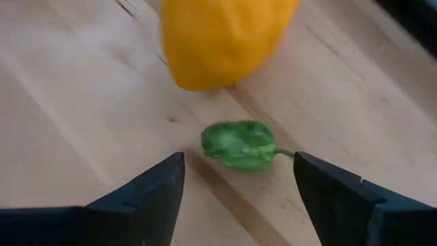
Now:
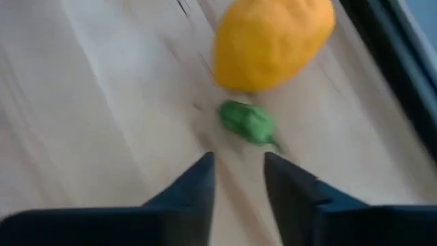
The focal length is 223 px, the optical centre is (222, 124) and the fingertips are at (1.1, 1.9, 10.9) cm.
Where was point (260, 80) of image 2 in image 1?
[232, 70]
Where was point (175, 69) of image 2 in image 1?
[136, 84]
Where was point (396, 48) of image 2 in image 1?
out of view
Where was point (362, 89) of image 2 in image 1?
[367, 42]
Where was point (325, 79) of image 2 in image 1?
[318, 42]
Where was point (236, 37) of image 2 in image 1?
[181, 23]
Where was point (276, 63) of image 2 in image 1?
[243, 41]
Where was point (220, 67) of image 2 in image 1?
[176, 67]
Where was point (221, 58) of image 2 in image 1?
[173, 55]
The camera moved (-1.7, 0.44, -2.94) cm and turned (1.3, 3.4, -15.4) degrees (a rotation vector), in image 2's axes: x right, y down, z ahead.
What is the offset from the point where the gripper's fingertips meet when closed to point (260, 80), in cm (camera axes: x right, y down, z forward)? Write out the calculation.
In image 1: (232, 70)
Lens distortion: small
Corrected for the turn = (232, 70) rotated by (-1.3, -3.4, 15.4) degrees = (232, 78)
Parallax in x = 232 - 260 = -28 px
Pixels from centre = 232 - 222 = 10 px
Depth = (focal length × move right - pixels from centre × move ahead) / parallax = (223 × (-1.7) - 10 × (-2.94)) / (-28) = (-379.1 - (-29.4)) / (-28) = -349.7 / (-28) = 12.5 cm
Right of the camera = (x - centre x) × depth / focal length = (260 - 222) × 12.5 / 223 = 2.1 cm
Down from the camera = (y - centre y) × depth / focal length = (80 - 124) × 12.5 / 223 = -2.5 cm
Offset = (right, down, depth) - fingertips = (2.1, -2.5, 12.5) - (1.1, 1.9, 10.9) = (1.0, -4.4, 1.6) cm
Between the fingers? no
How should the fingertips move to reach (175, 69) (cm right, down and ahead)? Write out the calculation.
In image 1: (136, 84)
Lens distortion: small
Corrected for the turn = (136, 84) rotated by (-1.3, -3.4, 15.4) degrees = (135, 65)
Parallax in x = 135 - 175 = -40 px
Pixels from centre = 135 - 222 = -87 px
Depth = (focal length × move right - pixels from centre × move ahead) / parallax = (223 × (-1.7) - (-87) × (-2.94)) / (-40) = (-379.1 - 255.78) / (-40) = -634.88 / (-40) = 15.9 cm
Right of the camera = (x - centre x) × depth / focal length = (175 - 222) × 15.9 / 223 = -3.4 cm
Down from the camera = (y - centre y) × depth / focal length = (69 - 124) × 15.9 / 223 = -3.9 cm
Offset = (right, down, depth) - fingertips = (-3.4, -3.9, 15.9) - (1.1, 1.9, 10.9) = (-4.5, -5.8, 5.0) cm
Between the fingers? no
